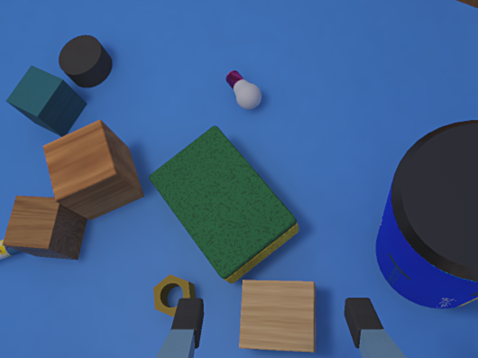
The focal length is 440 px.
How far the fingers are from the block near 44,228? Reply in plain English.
The distance separating the block near 44,228 from the fingertips is 0.204 meters.
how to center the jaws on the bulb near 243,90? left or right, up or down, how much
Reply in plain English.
Aligning the claw with the bulb near 243,90 in the gripper frame takes 0.014 meters left and 0.064 meters up.
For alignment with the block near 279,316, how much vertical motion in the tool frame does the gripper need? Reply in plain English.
In the gripper frame, the vertical correction needed to align with the block near 279,316 is 0.058 meters down.
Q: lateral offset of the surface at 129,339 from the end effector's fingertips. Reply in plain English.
The arm's lateral step to align the jaws with the surface at 129,339 is 0.094 meters left.
